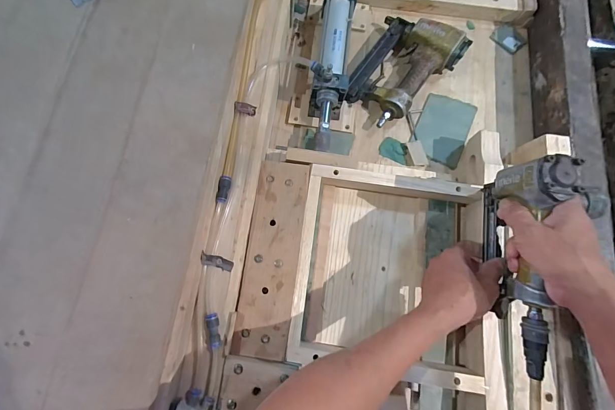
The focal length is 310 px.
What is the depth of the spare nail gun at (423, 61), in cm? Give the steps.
Edges: (454, 27), (376, 126)
Actual size ≈ 23.6 cm
Size in the image = √((454 − 376)² + (126 − 27)²) = 126 px
Distance = focal length × actual size ÷ size in the image = 310 × 23.6 ÷ 126 = 58.1 cm
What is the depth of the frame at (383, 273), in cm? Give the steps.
Edges: (410, 175), (410, 383)
Actual size ≈ 32.0 cm
Size in the image = 383 − 175 = 208 px
Distance = focal length × actual size ÷ size in the image = 310 × 32.0 ÷ 208 = 47.7 cm
